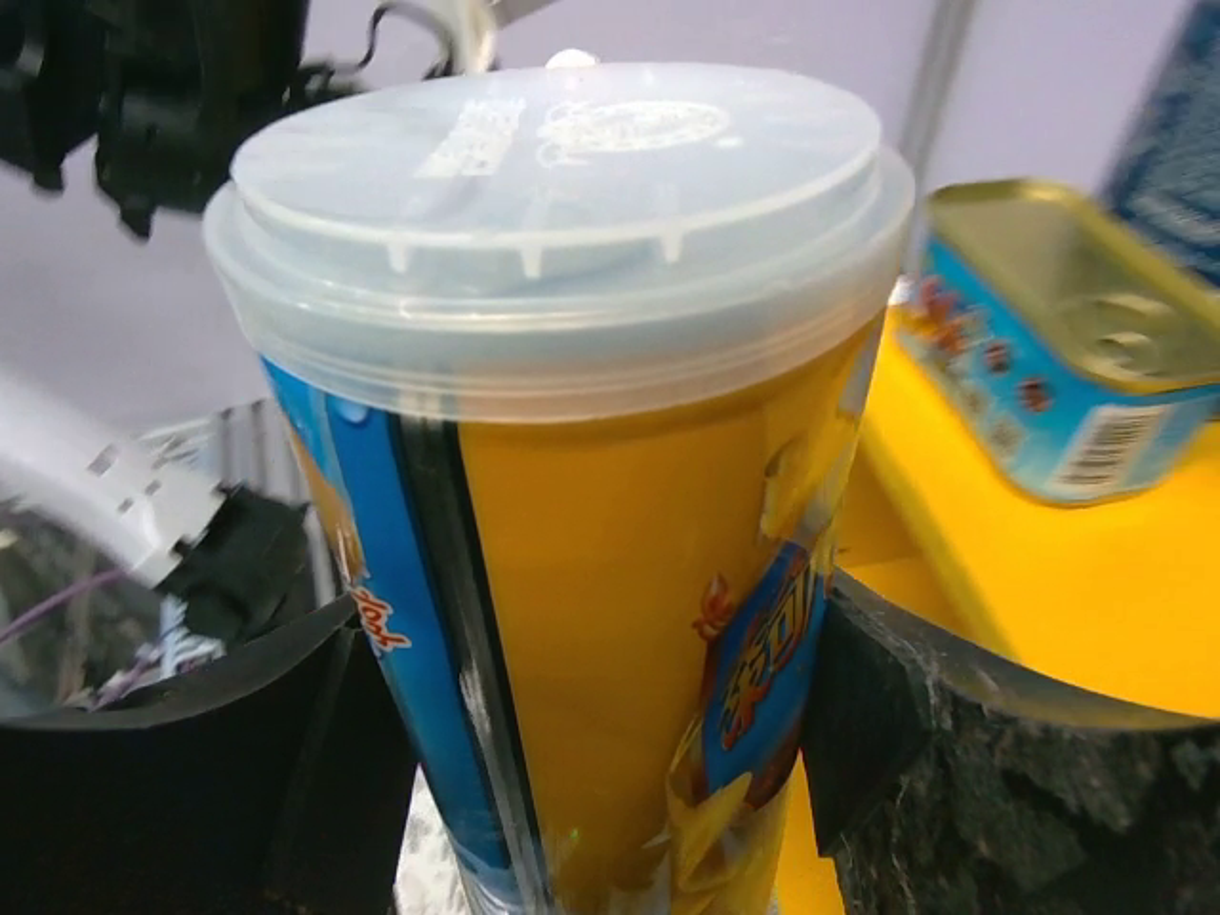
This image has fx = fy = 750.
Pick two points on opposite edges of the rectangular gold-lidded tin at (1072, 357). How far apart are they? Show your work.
Physical size ≈ 9.0 cm
Edge pixels: (929, 249), (1186, 443)
Size in pixels = √((1186 − 929)² + (443 − 249)²) = 322 px
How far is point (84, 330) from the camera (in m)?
0.664
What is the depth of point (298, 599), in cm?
55.2
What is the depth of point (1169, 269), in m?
0.209
